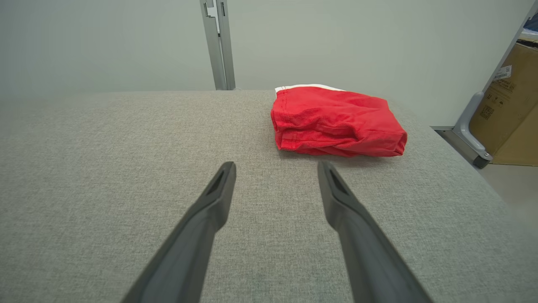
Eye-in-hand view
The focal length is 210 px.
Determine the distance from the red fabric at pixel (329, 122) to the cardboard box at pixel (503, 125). roughly 95.9 cm
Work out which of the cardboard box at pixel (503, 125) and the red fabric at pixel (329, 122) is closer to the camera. The red fabric is closer.
